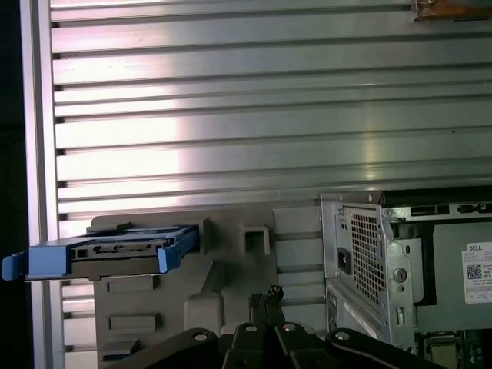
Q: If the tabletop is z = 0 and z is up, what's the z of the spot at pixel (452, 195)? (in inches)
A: 6.7 inches.
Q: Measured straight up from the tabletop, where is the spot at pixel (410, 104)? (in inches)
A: 0.0 inches.
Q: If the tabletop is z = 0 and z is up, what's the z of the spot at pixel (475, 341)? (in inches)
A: 0.7 inches.
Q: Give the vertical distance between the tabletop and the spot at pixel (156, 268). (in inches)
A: 6.2 inches.
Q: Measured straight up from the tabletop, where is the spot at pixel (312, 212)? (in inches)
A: 0.0 inches.
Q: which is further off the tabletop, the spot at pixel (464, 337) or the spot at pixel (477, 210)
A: The spot at pixel (477, 210).
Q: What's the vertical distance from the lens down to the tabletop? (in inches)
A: 14.6 inches.
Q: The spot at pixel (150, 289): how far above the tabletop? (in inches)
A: 0.7 inches.
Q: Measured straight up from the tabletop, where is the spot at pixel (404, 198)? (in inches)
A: 6.7 inches.
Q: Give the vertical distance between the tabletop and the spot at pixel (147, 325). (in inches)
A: 0.7 inches.
